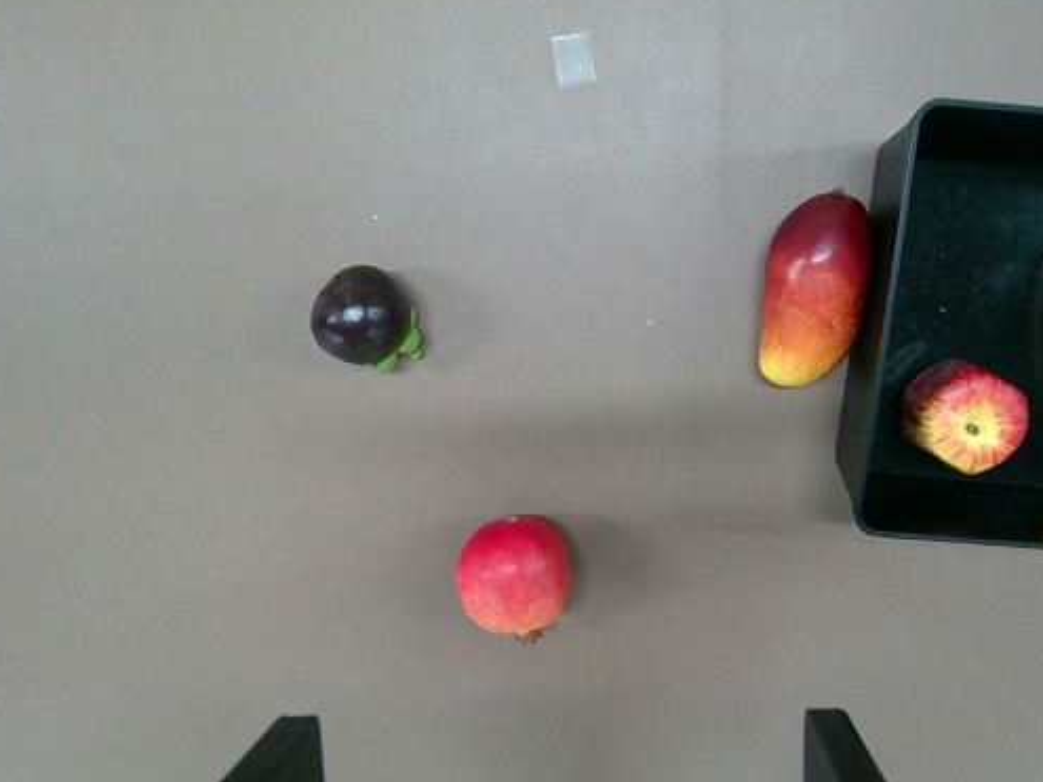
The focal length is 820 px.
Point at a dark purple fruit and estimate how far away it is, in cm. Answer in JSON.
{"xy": [363, 319], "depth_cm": 49.6}
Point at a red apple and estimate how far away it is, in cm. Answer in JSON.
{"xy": [966, 414], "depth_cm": 49.4}
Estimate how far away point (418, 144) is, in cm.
52.4
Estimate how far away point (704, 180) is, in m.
0.523
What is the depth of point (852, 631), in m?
0.597
